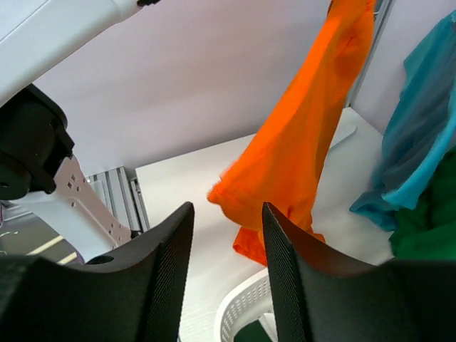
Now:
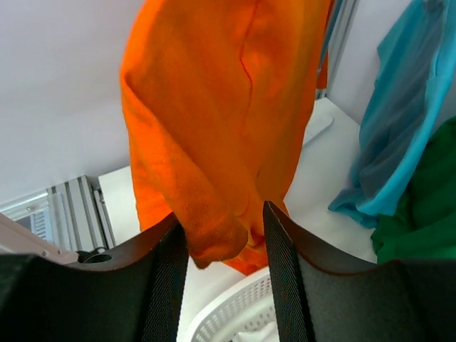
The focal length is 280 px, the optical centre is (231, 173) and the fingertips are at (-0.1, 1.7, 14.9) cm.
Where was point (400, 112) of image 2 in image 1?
[424, 118]
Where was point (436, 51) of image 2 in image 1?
out of view
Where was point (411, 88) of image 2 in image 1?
[436, 98]
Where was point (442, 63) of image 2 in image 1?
out of view
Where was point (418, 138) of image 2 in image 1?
[441, 139]
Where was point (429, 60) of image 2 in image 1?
[454, 74]
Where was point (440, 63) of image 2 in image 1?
out of view
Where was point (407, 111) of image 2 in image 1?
[431, 117]
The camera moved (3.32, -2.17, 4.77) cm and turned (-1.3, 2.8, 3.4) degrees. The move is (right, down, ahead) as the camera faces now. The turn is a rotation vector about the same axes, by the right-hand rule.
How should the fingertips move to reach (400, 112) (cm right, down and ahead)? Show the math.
Same point in image 1: (424, 118)
Lens distortion: small
Without the rotation = (424, 118) rotated by (1.3, -2.8, -3.4) degrees = (402, 103)
Parallax in y = 103 - 112 = -9 px, too small to triangulate
Depth ≈ 30.5 cm
Right of the camera ≈ 18.7 cm
Down from the camera ≈ -6.7 cm
From the fingertips = (right, down, depth) - fingertips = (18.7, -6.7, 30.5) - (-0.1, 1.7, 14.9) = (18.8, -8.4, 15.6) cm
Between the fingers? no
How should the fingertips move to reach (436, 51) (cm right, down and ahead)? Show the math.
Same point in image 1: out of view, so can't triangulate
Depth ≈ 26.5 cm
Right of the camera ≈ 19.7 cm
Down from the camera ≈ -11.7 cm
From the fingertips = (right, down, depth) - fingertips = (19.7, -11.7, 26.5) - (-0.1, 1.7, 14.9) = (19.8, -13.4, 11.6) cm
Between the fingers? no
